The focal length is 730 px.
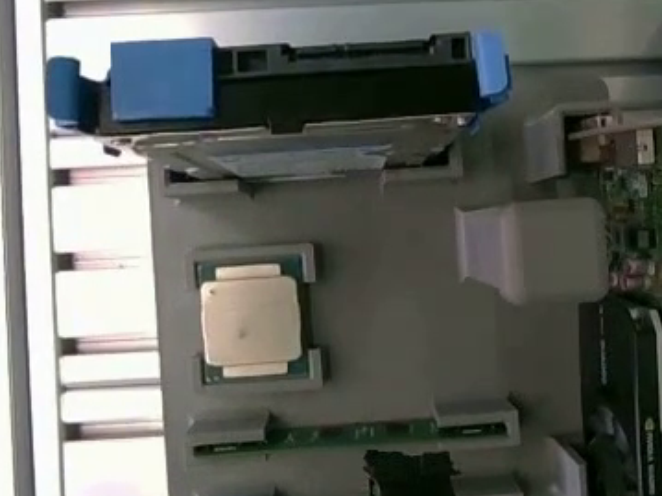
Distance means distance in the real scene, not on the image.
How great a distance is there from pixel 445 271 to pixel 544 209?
0.457ft

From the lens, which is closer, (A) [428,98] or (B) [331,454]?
(A) [428,98]

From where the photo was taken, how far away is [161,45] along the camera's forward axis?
7.32 inches

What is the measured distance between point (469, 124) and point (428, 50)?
28mm

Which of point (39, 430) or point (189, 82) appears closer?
point (189, 82)

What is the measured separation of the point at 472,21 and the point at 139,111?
0.208 meters

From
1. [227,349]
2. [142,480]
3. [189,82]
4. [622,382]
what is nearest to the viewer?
[189,82]

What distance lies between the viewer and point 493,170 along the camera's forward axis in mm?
335

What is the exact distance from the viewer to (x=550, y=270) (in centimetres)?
19.8

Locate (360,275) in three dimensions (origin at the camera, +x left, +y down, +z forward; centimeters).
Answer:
(-1.4, 1.2, 33.7)

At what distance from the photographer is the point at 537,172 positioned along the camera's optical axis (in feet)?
1.051

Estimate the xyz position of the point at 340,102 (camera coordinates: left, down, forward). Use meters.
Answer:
(-0.003, -0.038, 0.189)

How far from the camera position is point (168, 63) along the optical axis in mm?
185

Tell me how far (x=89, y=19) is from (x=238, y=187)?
12.1 centimetres

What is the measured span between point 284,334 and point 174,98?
161 millimetres

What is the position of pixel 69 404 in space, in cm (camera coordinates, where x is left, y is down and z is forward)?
(12.3, 7.3, 35.3)

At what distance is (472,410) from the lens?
325 millimetres

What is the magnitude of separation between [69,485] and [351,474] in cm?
13.3

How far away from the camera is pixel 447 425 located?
319 millimetres

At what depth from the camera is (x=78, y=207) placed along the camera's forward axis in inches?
13.75

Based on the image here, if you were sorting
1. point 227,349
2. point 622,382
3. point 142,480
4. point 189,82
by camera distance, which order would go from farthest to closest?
point 142,480, point 227,349, point 622,382, point 189,82

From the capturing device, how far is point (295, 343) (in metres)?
0.325

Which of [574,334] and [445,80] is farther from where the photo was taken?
[574,334]
